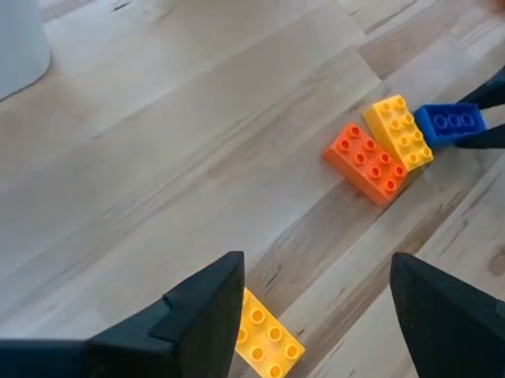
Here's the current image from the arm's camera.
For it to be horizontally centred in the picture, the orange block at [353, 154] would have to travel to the left.
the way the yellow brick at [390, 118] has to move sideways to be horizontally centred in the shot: left.
